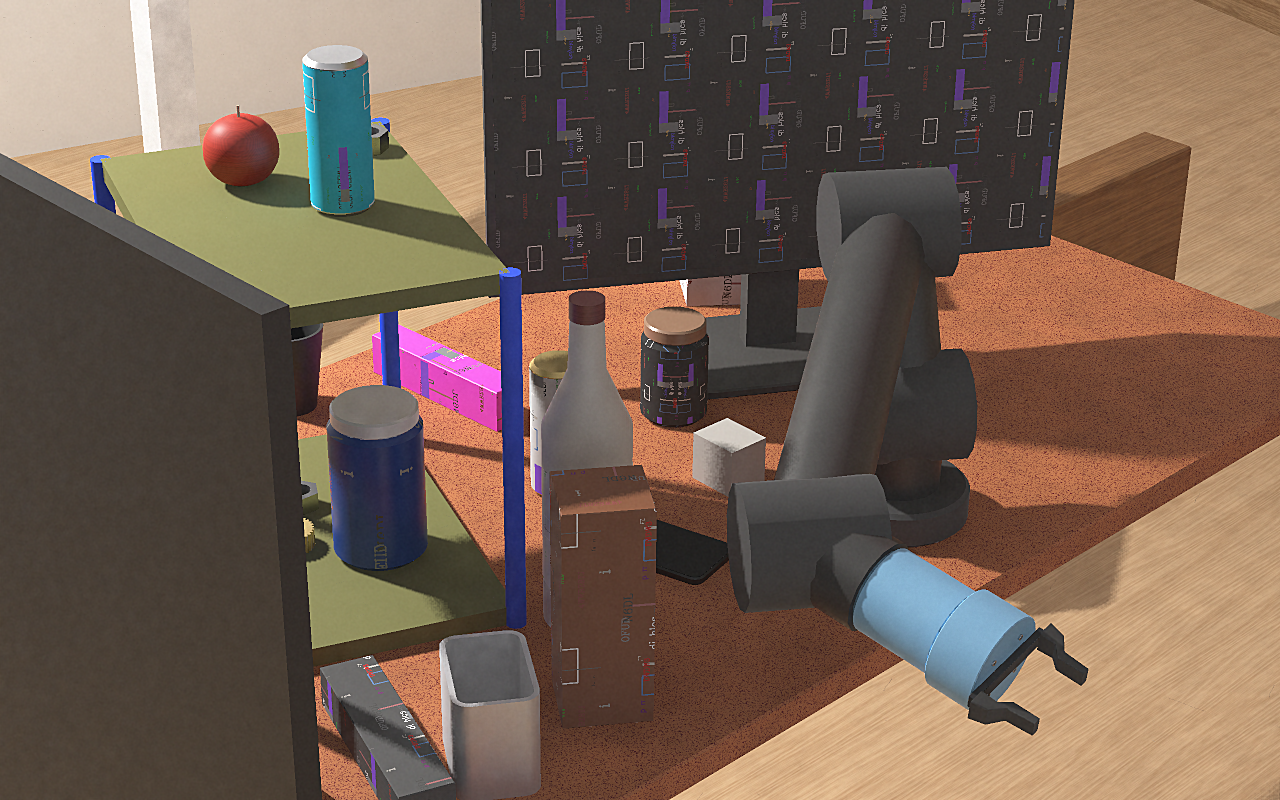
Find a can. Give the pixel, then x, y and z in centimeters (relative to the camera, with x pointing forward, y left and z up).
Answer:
[338,130], at (190.9, 24.5, 21.9)

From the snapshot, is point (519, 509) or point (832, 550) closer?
point (832, 550)

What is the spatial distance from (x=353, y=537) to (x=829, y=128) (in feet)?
2.20

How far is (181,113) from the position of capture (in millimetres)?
3830

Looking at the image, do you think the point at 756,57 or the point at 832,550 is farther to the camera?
the point at 756,57

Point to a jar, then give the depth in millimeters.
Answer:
[674, 367], 2285 millimeters

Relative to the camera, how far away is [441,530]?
2110mm

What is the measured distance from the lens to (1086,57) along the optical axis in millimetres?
5801

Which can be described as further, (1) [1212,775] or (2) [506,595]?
(1) [1212,775]

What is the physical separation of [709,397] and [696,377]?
79 mm

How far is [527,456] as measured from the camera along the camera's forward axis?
2.27 meters

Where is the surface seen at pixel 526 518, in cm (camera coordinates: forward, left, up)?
(216.5, 10.5, -10.9)

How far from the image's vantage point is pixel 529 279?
235.4 centimetres

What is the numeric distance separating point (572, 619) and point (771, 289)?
2.293 ft

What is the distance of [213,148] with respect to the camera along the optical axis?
197.3 centimetres

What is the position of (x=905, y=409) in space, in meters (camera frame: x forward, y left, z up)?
(2.077, -0.235, -0.008)

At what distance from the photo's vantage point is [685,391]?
2299 mm

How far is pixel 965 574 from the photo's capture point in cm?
208.6

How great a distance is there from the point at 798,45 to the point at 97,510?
97.7 centimetres
